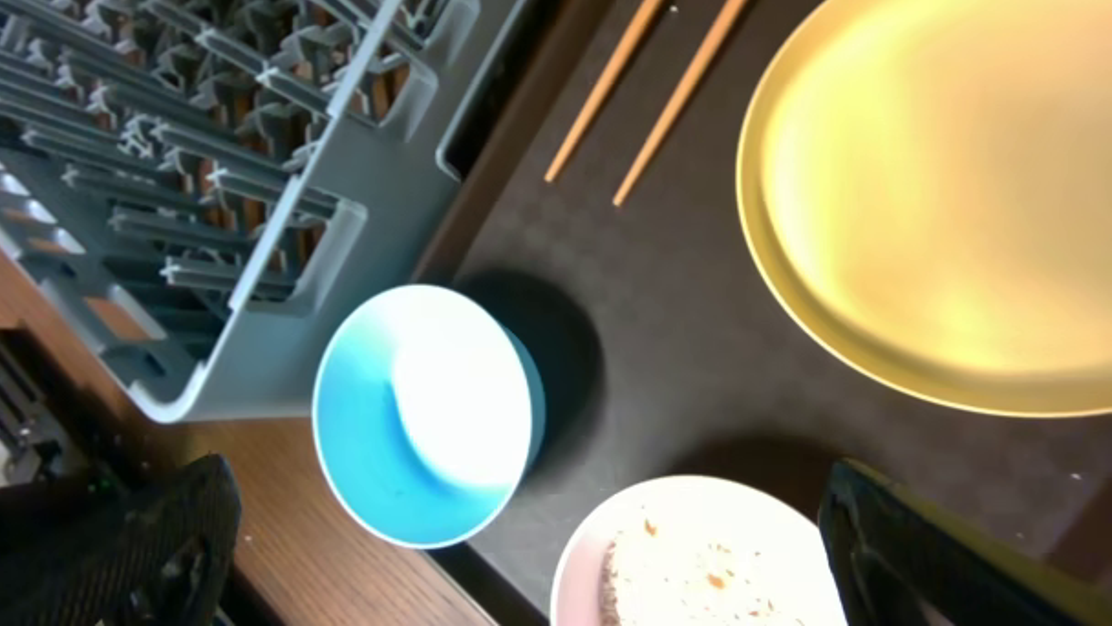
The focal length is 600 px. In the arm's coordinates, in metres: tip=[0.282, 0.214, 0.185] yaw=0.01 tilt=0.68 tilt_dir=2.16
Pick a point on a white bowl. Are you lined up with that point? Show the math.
White bowl: at (706, 506)
Where the gripper would land, going straight down: (691, 421)
Offset right in the image ≈ 0.010 m
Offset up in the image ≈ -0.031 m
Image right, in the arm's axes = (cos(yaw), sin(yaw)) = (cos(0.01), sin(0.01)) = (1.000, 0.010)
Image up, in the arm's axes = (-sin(yaw), cos(yaw)) = (-0.010, 1.000)
Move = offset right * image right + offset up * image up = 0.010 * (1.000, 0.010) + (-0.031) * (-0.010, 1.000) = (0.010, -0.031) m
Goal = tip + move = (0.282, 0.214) + (0.010, -0.031) = (0.292, 0.183) m
Distance to move = sqrt(0.010^2 + (-0.031)^2) = 0.033 m
Lined up (within 0.02 m)? 0.033 >= 0.02, so no
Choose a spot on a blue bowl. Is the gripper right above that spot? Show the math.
Blue bowl: at (427, 414)
Where the gripper would land, going straight down: (691, 421)
Offset right in the image ≈ -0.139 m
Offset up in the image ≈ -0.002 m
Image right, in the arm's axes = (cos(yaw), sin(yaw)) = (cos(0.01), sin(0.01)) = (1.000, 0.010)
Image up, in the arm's axes = (-sin(yaw), cos(yaw)) = (-0.010, 1.000)
Move = offset right * image right + offset up * image up = -0.139 * (1.000, 0.010) + (-0.002) * (-0.010, 1.000) = (-0.139, -0.003) m
Goal = tip + move = (0.282, 0.214) + (-0.139, -0.003) = (0.143, 0.211) m
Distance to move = sqrt((-0.139)^2 + (-0.003)^2) = 0.139 m
Lined up (within 0.02 m)? 0.139 >= 0.02, so no
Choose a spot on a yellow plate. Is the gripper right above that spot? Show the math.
Yellow plate: at (926, 147)
Where the gripper would land, going straight down: (691, 421)
Offset right in the image ≈ 0.097 m
Offset up in the image ≈ 0.114 m
Image right, in the arm's axes = (cos(yaw), sin(yaw)) = (cos(0.01), sin(0.01)) = (1.000, 0.010)
Image up, in the arm's axes = (-sin(yaw), cos(yaw)) = (-0.010, 1.000)
Move = offset right * image right + offset up * image up = 0.097 * (1.000, 0.010) + 0.114 * (-0.010, 1.000) = (0.096, 0.115) m
Goal = tip + move = (0.282, 0.214) + (0.096, 0.115) = (0.378, 0.329) m
Distance to move = sqrt(0.096^2 + 0.115^2) = 0.150 m
Lined up (within 0.02 m)? 0.150 >= 0.02, so no
